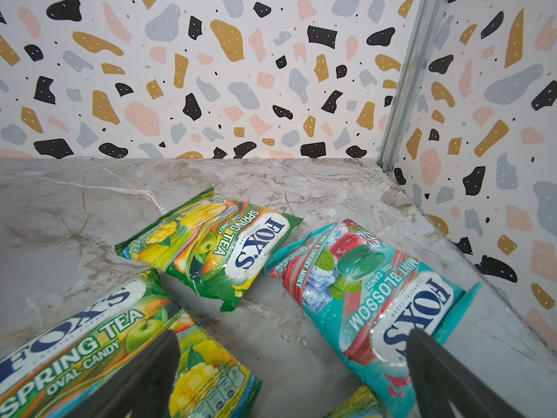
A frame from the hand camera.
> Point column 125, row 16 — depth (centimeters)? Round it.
37 cm, roughly.
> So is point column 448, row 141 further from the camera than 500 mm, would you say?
No.
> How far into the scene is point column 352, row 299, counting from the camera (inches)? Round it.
Roughly 7 in from the viewpoint.
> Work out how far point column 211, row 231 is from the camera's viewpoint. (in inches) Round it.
Point column 211, row 231 sits about 10 in away.
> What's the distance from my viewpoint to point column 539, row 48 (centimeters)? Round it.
It's 24 cm away.
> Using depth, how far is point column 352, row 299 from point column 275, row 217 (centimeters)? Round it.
That's roughly 12 cm.
